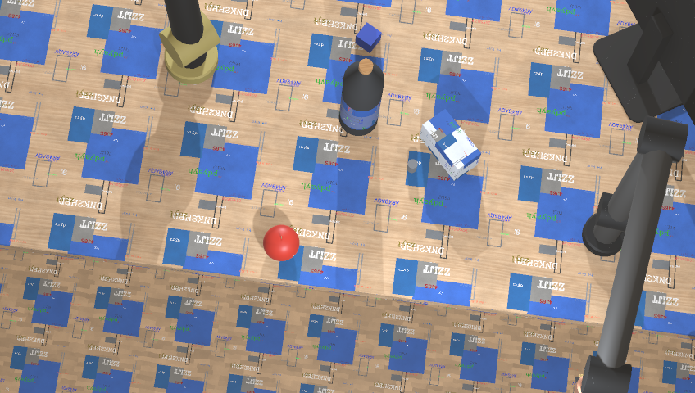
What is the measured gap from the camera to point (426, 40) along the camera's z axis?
413.2 cm

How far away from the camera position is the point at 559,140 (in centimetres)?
407.0

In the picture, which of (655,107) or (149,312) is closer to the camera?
(655,107)

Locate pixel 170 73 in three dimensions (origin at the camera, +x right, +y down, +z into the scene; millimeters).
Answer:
(-398, -278, 4056)

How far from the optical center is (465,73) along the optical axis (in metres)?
4.111

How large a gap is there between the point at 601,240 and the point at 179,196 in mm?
934

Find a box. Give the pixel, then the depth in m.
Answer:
(450, 144), 3.968 m

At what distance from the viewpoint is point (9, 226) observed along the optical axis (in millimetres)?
3946

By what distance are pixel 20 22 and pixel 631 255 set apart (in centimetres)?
154.9

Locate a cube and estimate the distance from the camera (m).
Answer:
(368, 38), 4.081 m

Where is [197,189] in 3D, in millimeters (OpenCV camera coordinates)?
(-332, -15, 3993)

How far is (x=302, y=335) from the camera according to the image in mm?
4732

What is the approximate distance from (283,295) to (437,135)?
0.959 meters

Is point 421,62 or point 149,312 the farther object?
point 149,312

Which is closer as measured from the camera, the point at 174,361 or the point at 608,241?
the point at 608,241

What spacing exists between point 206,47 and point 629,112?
0.968 meters

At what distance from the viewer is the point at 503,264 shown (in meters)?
3.972

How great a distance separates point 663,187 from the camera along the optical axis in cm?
340.0

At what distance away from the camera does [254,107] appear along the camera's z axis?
4.060m
